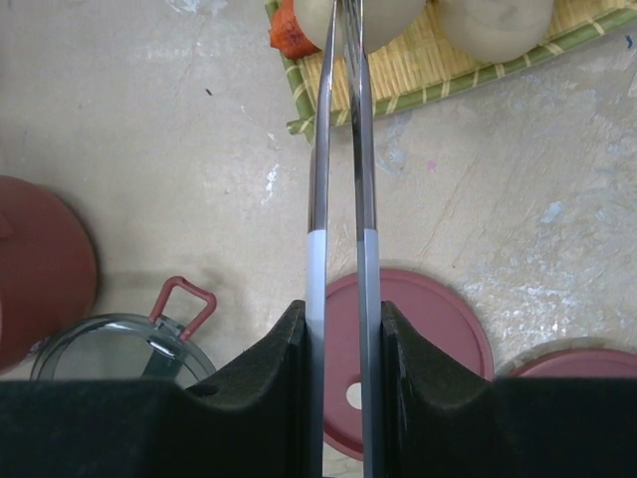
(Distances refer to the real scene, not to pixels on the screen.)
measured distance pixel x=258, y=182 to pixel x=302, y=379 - 22.1 cm.
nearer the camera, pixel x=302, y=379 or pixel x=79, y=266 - Pixel x=302, y=379.
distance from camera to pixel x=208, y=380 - 8.6 cm.
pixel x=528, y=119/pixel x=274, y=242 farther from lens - Pixel x=274, y=242.
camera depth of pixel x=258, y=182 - 31.1 cm.
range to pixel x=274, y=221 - 31.2 cm.
